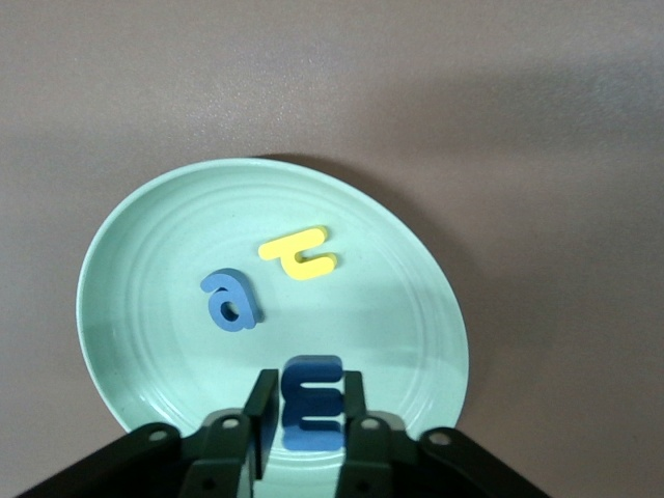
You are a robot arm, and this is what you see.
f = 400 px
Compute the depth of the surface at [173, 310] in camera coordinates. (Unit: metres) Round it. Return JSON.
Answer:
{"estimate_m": 0.22}
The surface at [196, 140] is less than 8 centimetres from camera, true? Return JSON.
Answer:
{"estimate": false}
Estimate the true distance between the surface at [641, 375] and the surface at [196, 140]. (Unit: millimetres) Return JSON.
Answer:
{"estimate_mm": 250}
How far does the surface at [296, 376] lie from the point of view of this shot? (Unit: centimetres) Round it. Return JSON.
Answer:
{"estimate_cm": 14}
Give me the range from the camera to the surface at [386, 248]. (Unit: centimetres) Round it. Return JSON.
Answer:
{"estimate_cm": 19}
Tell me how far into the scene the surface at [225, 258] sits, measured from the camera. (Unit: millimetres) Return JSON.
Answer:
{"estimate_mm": 208}
